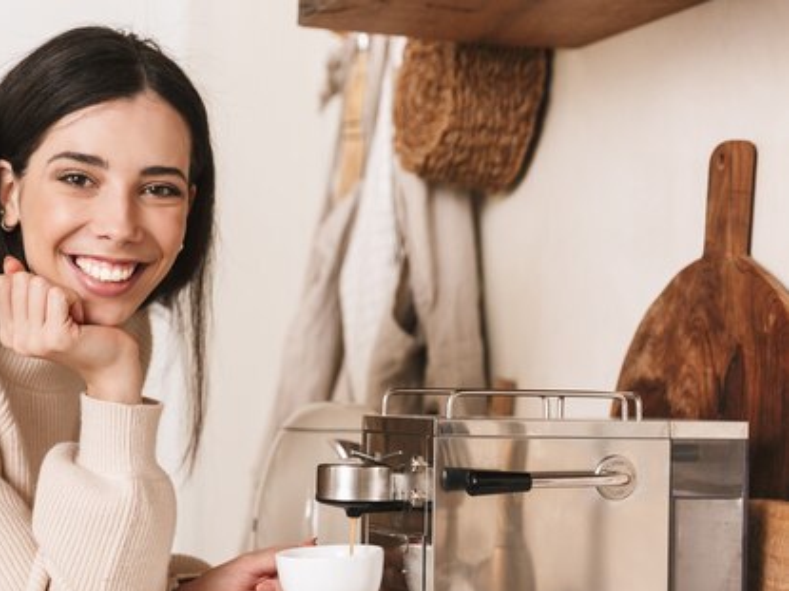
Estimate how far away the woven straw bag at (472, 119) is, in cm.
184.2
